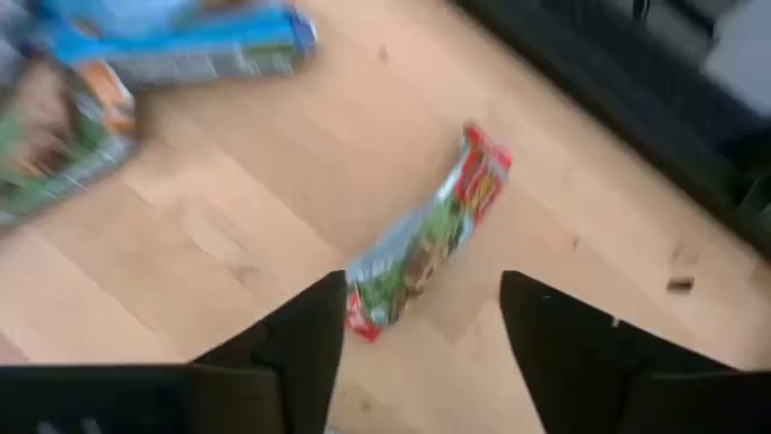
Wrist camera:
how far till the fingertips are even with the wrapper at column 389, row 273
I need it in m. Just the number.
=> 0.08
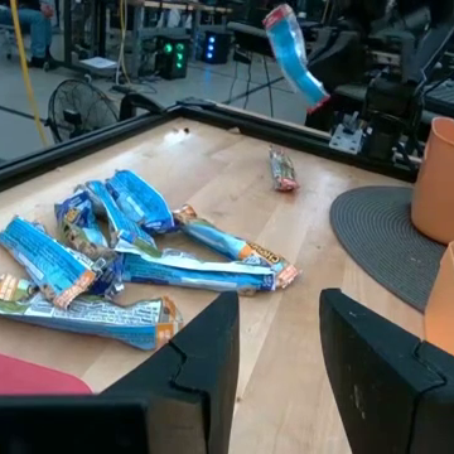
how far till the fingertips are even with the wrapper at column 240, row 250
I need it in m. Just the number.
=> 0.24
